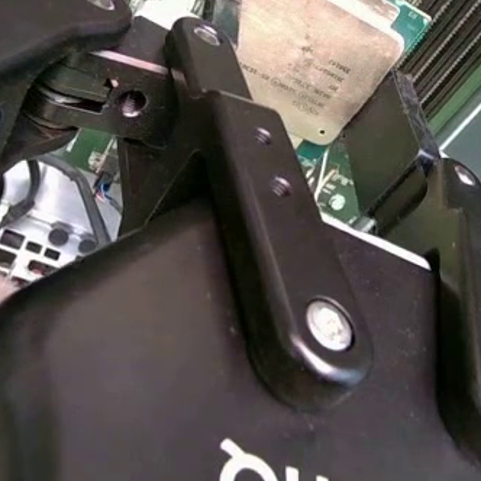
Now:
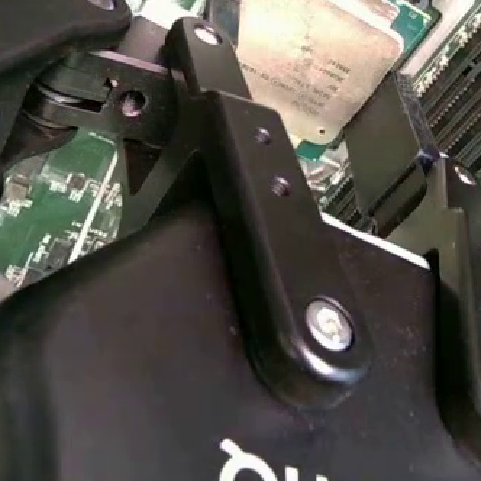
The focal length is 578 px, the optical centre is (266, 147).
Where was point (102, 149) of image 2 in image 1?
hidden
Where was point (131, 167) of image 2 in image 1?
on the gripper
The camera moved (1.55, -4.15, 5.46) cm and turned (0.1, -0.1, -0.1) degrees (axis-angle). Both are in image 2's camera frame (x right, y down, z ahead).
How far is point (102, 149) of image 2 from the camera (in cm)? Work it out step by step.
Same point in image 1: hidden, so can't triangulate
Depth by eye ≈ 18.2 cm
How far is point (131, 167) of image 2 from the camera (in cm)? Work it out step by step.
Same point in image 1: it moves with the camera, so can't triangulate
Depth by eye ≈ 11.2 cm
